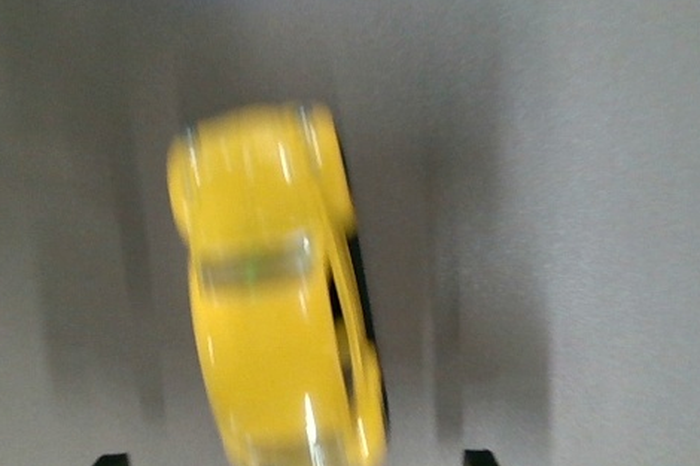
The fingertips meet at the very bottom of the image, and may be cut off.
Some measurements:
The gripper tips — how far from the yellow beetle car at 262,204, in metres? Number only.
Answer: 0.08
